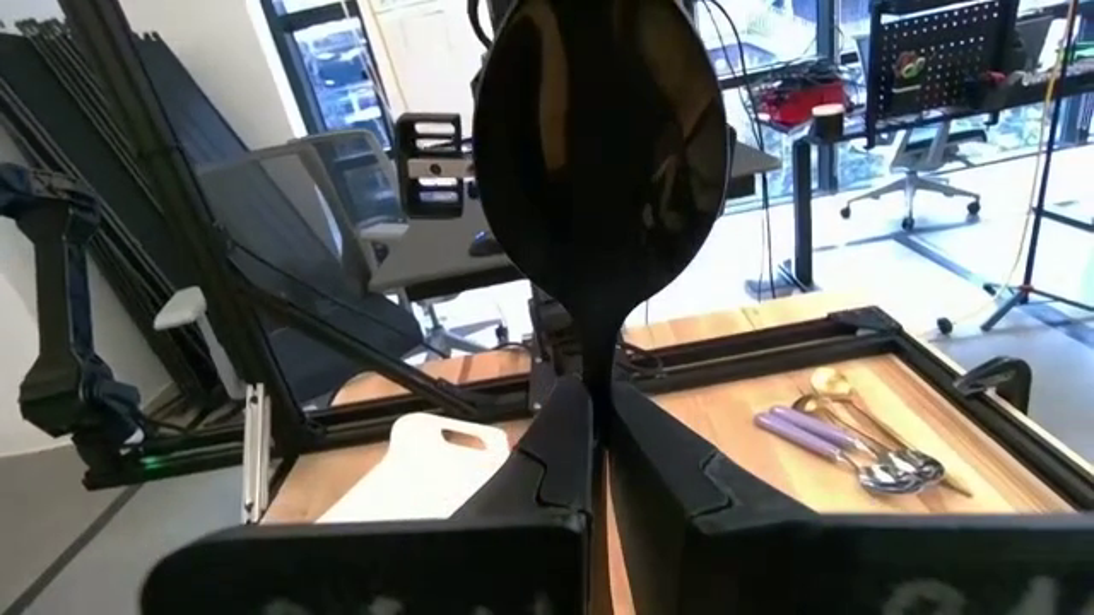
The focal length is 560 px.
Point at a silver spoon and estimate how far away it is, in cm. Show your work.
Pixel: (882, 479)
Endpoints: (761, 428), (914, 492)
Span in pixels = √((914 − 761)² + (492 − 428)²) = 166 px
True span ≈ 14.3 cm
Distance from the camera = focal length × true span / span in pixels = 560 × 14.3 / 166 = 48.2 cm
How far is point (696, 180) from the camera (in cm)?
9.3
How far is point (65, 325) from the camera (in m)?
0.625
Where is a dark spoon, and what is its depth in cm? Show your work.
Pixel: (602, 137)
Endpoints: (486, 212), (718, 212)
Span in pixels = 718 − 486 = 232 px
True span ≈ 4.0 cm
Distance from the camera = focal length × true span / span in pixels = 560 × 4.0 / 232 = 9.7 cm
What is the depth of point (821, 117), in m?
2.050
